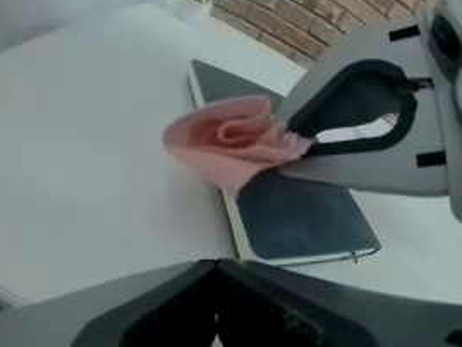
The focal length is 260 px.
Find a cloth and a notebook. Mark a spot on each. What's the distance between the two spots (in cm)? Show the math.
Cloth: pixel (232, 140), depth: about 12.2 cm
Notebook: pixel (285, 222), depth: about 15.2 cm
Offset in the image plane: about 6.2 cm
Depth offset = 15.2 - 12.2 = 3.0 cm
Straight-line distance = sqrt(offset in the image plane^2 + depth offset^2) = sqrt(6.2^2 + 3.0^2) = 6.9 cm
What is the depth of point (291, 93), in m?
0.156
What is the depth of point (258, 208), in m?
0.149
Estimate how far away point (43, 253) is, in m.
0.094
